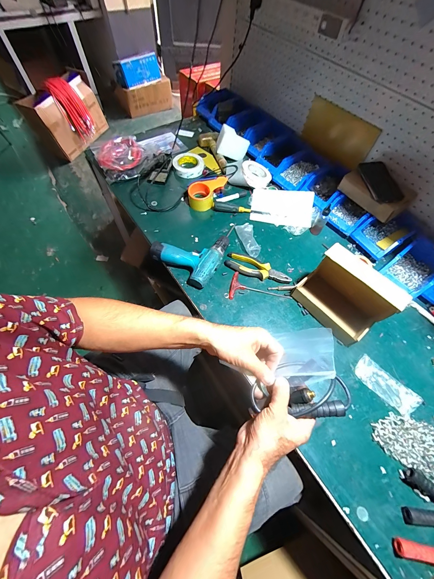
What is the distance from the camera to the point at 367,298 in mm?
642

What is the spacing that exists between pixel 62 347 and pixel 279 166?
88.9cm

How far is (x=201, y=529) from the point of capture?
296 millimetres

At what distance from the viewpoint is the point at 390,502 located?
445 mm

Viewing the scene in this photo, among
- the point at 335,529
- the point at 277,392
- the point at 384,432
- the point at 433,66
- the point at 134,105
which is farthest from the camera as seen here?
the point at 134,105

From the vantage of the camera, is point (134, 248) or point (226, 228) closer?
point (226, 228)

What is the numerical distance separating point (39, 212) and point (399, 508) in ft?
7.226

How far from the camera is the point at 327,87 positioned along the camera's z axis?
77.2 centimetres

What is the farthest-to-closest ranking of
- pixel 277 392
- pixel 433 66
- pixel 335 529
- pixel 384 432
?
pixel 335 529 → pixel 433 66 → pixel 384 432 → pixel 277 392

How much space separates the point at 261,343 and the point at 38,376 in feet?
0.980

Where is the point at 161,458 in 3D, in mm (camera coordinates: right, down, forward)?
(-90, 275, 372)

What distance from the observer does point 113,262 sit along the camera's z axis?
1549 mm

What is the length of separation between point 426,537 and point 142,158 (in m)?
1.230

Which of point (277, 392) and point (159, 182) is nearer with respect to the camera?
point (277, 392)

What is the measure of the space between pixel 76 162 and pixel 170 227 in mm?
1475

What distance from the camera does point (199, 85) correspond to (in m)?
1.348

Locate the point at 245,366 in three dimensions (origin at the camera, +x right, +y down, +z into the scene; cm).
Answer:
(4.6, 12.6, 37.5)

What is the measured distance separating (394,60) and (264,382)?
883mm

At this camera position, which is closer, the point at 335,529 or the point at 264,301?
the point at 264,301

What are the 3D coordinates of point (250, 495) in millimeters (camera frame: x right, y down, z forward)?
(44, 268, 298)

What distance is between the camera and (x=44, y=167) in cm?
174.7

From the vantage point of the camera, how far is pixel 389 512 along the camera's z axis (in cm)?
43.7

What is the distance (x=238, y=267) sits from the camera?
0.683m
